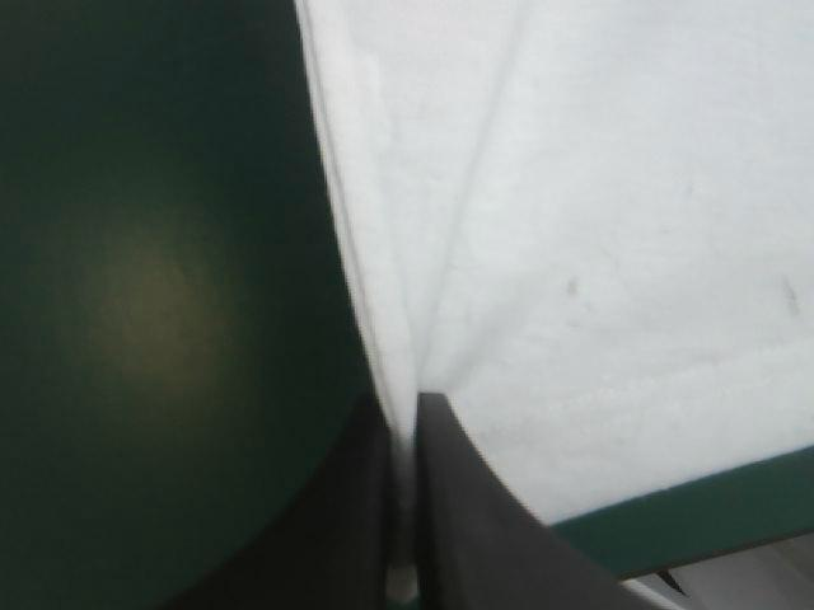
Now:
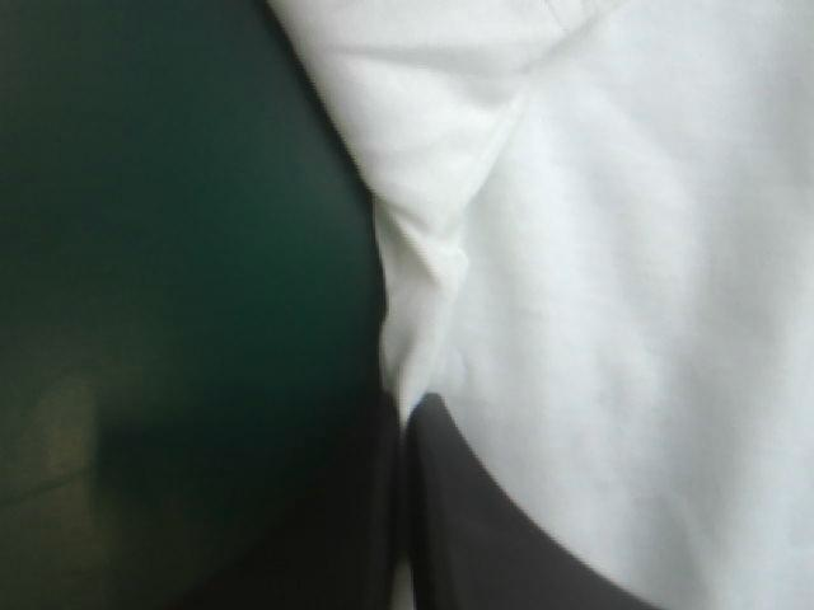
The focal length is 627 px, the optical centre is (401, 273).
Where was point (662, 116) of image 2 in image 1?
out of view
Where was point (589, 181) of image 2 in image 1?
out of view
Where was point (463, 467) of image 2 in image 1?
on the gripper
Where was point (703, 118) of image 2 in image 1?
out of view
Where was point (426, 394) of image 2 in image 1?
moved
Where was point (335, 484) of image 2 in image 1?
on the gripper
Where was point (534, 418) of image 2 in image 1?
out of view
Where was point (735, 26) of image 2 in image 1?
out of view
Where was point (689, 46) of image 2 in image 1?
out of view
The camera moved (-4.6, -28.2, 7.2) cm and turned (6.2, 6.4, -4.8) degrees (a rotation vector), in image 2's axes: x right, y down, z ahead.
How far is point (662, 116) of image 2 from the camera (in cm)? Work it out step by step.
In image 1: out of view, so can't triangulate
Estimated depth ≈ 13.0 cm
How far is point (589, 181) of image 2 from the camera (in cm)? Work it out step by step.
In image 1: out of view, so can't triangulate
Estimated depth ≈ 12.8 cm
